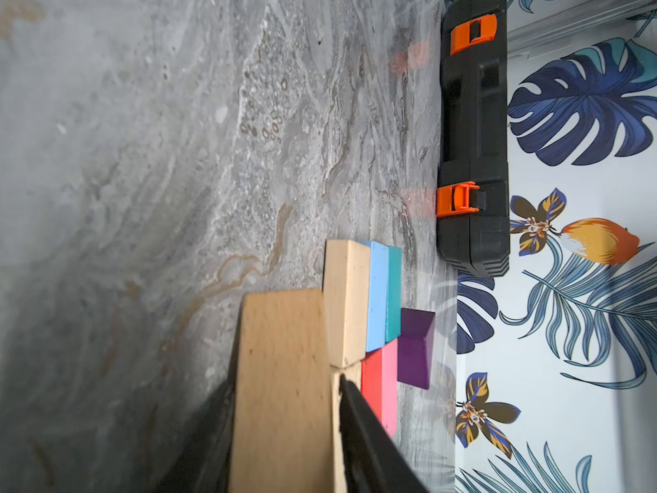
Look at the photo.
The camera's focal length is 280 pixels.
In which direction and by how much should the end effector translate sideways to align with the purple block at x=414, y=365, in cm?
Estimate: 9.4 cm to the right.
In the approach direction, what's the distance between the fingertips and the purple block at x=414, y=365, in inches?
3.5 in from the fingertips.
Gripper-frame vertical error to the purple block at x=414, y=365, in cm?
The gripper's vertical error to the purple block at x=414, y=365, expressed in its own frame, is 8.7 cm down.
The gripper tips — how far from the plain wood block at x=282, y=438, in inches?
The fingertips are 0.6 in from the plain wood block at x=282, y=438.
